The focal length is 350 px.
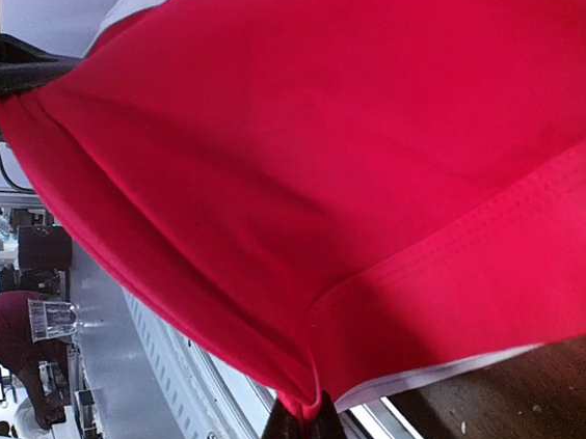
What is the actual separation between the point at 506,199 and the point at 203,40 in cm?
9.9

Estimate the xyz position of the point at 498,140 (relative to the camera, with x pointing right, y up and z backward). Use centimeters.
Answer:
(5.0, 1.9, -7.4)

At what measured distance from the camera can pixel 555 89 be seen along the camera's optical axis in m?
0.063

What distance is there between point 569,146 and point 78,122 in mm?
136

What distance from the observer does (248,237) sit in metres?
0.106

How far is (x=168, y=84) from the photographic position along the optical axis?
4.05 inches

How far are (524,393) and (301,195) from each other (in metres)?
0.087

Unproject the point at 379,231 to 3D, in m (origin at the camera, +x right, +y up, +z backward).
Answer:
(0.025, -0.004, -0.099)

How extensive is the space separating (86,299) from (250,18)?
1.705 feet

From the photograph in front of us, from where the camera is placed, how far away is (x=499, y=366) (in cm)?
7.8

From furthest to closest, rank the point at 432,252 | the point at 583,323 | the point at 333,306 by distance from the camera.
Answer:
1. the point at 333,306
2. the point at 432,252
3. the point at 583,323

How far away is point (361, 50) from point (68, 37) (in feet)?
1.951

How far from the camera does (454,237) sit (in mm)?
85

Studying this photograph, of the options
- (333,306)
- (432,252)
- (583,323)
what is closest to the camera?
(583,323)

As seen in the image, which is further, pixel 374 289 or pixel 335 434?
pixel 374 289

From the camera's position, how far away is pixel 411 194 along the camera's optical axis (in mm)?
92

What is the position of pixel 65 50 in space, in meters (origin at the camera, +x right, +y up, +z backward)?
(-0.389, 0.287, -0.468)

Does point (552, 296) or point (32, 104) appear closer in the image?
point (552, 296)

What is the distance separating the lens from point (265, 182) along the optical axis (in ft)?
0.353

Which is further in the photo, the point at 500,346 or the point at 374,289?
the point at 374,289

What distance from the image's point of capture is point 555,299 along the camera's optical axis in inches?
2.61

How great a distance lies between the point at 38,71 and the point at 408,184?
127 millimetres

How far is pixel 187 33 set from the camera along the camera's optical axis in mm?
99
